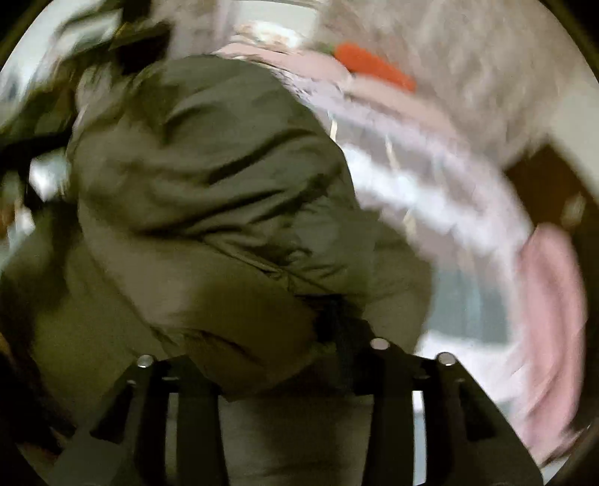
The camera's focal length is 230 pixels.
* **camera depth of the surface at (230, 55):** 81.6cm
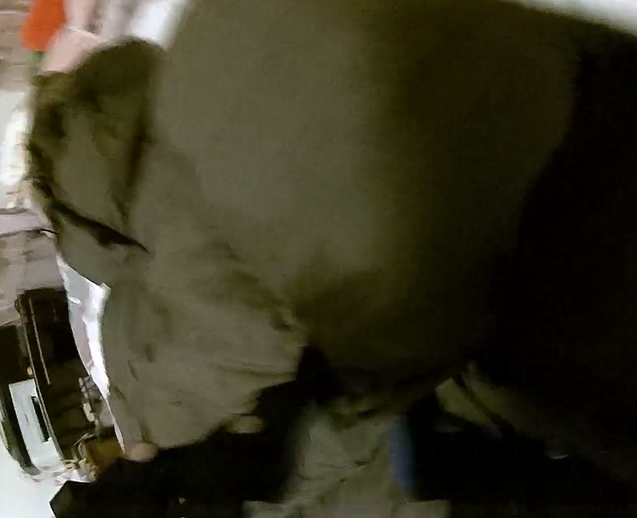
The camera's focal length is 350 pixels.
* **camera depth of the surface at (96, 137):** 23.6cm
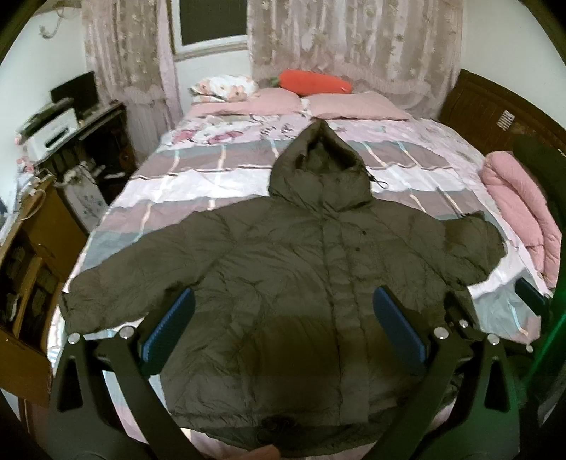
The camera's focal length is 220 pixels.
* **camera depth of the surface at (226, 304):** 33.6cm
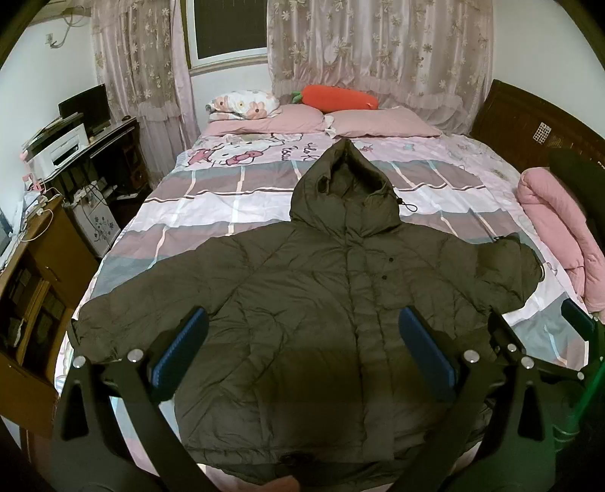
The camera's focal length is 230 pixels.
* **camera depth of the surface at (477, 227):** 56.2cm
